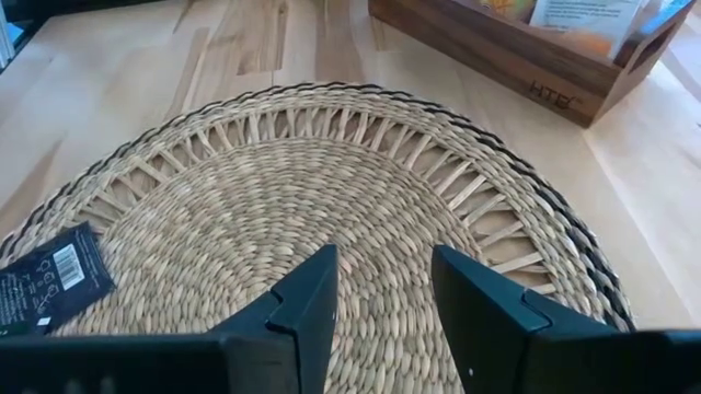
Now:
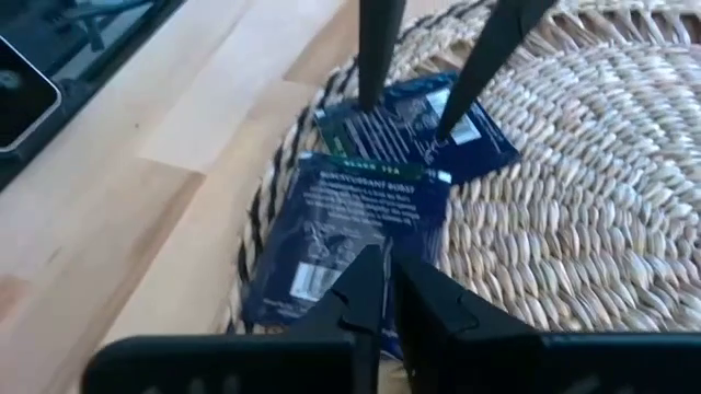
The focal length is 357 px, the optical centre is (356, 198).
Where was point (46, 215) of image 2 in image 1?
out of view
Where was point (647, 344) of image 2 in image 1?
on the gripper
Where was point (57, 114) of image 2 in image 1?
out of view
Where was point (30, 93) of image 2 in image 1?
out of view
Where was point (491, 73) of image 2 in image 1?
moved
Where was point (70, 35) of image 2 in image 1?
out of view
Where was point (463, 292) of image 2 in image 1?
on the gripper
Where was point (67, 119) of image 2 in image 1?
out of view
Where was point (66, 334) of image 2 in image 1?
out of view
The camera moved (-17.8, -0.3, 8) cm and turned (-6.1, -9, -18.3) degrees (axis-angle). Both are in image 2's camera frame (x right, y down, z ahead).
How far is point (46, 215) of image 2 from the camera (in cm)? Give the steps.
Match in image 1: out of view, so can't triangulate
Estimated depth ≈ 16.0 cm
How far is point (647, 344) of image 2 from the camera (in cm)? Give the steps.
Match in image 1: it moves with the camera, so can't triangulate
Estimated depth ≈ 3.5 cm
